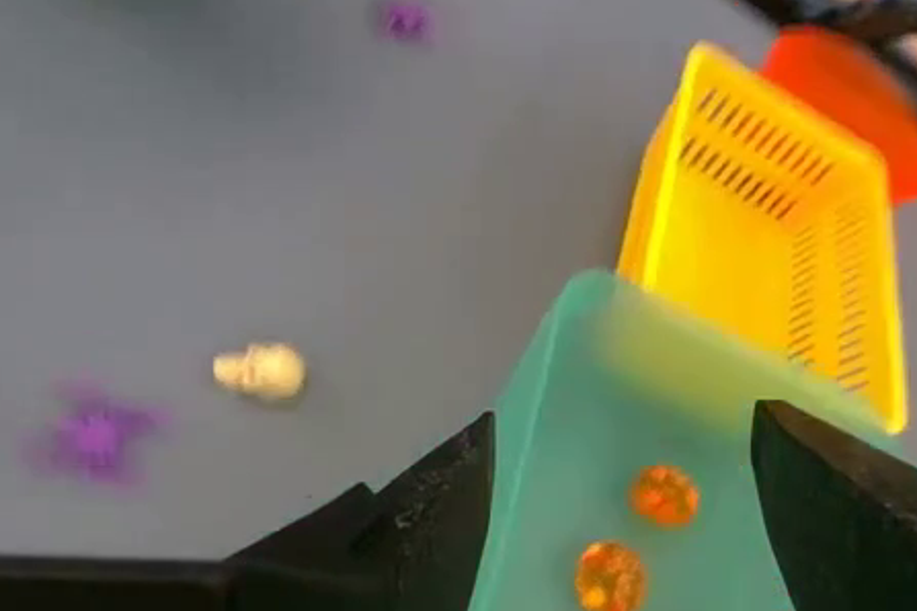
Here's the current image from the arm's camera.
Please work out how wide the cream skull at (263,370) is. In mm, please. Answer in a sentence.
In reality, the cream skull at (263,370) is 16 mm wide.
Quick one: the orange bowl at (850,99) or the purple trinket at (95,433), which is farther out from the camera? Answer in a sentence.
Of the pair the purple trinket at (95,433) and the orange bowl at (850,99), the one farther out is the orange bowl.
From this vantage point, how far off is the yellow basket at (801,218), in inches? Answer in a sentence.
The yellow basket at (801,218) is at a depth of 13.6 in.
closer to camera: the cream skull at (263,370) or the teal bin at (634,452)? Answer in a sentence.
Between the cream skull at (263,370) and the teal bin at (634,452), the one more in the foreground is the cream skull.
